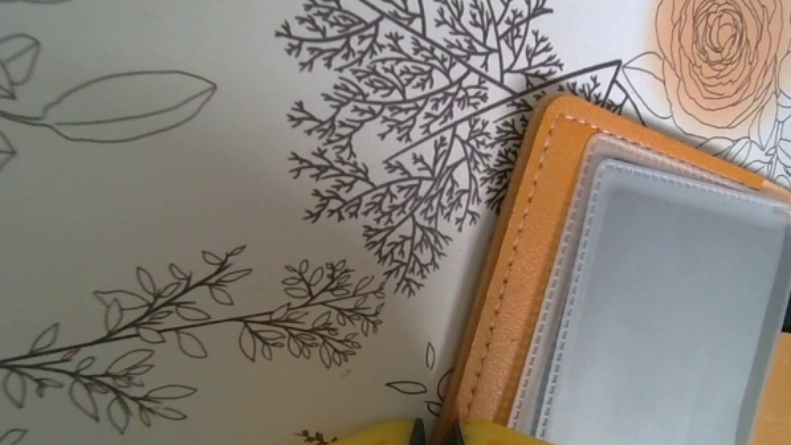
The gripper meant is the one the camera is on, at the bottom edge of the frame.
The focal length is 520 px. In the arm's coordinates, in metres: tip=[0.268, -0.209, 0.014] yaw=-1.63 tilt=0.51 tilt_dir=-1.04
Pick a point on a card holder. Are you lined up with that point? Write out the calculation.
Card holder: at (537, 241)
Spot straight below the gripper: (438, 442)
Gap right in the picture ≈ 0.018 m
Gap up in the picture ≈ 0.035 m
Picture right, in the arm's axes = (cos(yaw), sin(yaw)) = (cos(-1.63), sin(-1.63)) = (-0.059, -0.998)
Picture up, in the arm's axes = (-sin(yaw), cos(yaw)) = (0.998, -0.059)
Move = gap right × picture right + gap up × picture up = 0.018 × (-0.059, -0.998) + 0.035 × (0.998, -0.059) = (0.034, -0.020) m
Target = tip + move = (0.268, -0.209) + (0.034, -0.020) = (0.302, -0.229) m
Distance to move = √(0.034² + (-0.020)²) = 0.039 m
Lined up (within 0.02 m)? 0.039 ≥ 0.02, so no
